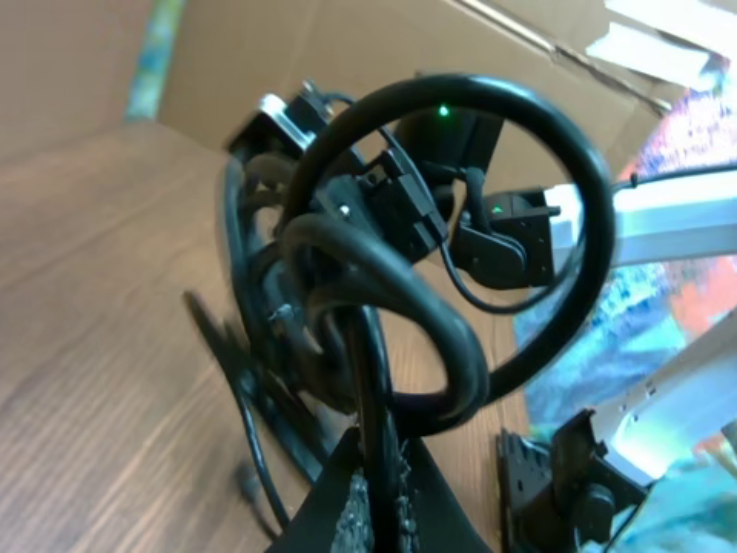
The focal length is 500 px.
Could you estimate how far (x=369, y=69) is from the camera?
2.788 feet

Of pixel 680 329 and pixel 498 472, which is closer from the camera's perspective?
pixel 498 472

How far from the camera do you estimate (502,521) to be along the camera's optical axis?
1.771 feet

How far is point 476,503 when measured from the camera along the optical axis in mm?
549

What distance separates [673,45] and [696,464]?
93.3cm

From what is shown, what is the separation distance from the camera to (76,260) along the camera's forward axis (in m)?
0.583

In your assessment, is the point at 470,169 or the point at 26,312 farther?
the point at 26,312

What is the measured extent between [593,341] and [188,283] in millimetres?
819

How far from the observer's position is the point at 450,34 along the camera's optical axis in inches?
31.58

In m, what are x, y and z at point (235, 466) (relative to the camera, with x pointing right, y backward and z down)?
(-0.122, -0.463, 0.174)

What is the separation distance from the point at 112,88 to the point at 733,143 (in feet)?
3.409

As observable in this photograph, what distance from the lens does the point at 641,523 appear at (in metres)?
1.238

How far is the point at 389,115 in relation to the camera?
0.267 ft

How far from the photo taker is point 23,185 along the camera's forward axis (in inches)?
25.52

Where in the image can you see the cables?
(416, 298)

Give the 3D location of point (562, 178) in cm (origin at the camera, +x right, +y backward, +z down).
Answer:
(34.4, -86.9, -17.3)

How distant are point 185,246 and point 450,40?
1.730 feet

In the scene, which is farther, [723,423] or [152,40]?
[152,40]
